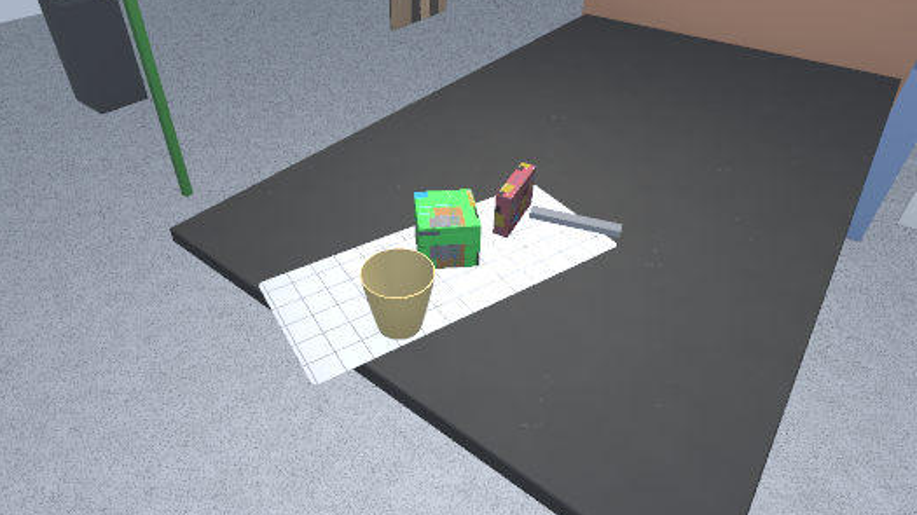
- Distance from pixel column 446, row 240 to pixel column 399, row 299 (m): 0.17 m
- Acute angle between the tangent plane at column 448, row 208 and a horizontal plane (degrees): 0 degrees
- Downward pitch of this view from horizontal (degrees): 40 degrees
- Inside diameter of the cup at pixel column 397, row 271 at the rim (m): 0.09 m
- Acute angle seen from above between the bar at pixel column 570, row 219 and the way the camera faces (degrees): 72 degrees
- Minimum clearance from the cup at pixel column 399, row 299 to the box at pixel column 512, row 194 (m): 0.20 m
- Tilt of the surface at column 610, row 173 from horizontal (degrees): 0 degrees
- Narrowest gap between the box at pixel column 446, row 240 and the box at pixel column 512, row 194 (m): 0.04 m
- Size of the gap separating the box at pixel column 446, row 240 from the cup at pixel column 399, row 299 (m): 0.06 m
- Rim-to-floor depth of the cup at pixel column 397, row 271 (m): 0.09 m
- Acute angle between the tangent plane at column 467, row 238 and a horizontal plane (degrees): 90 degrees
